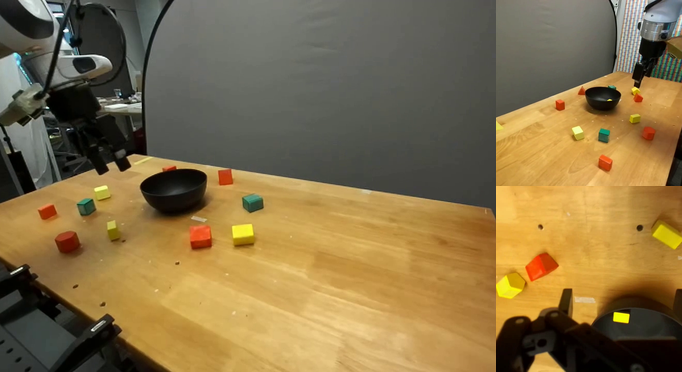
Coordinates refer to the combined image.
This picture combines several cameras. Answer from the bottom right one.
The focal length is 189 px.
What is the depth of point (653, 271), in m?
0.307
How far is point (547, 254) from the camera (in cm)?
33.2
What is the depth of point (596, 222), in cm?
28.9
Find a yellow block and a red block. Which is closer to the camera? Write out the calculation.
Yellow block: at (510, 285), depth ≈ 34.5 cm
Red block: at (541, 266), depth ≈ 31.1 cm
Comparison: 31.1 < 34.5
Closer: red block
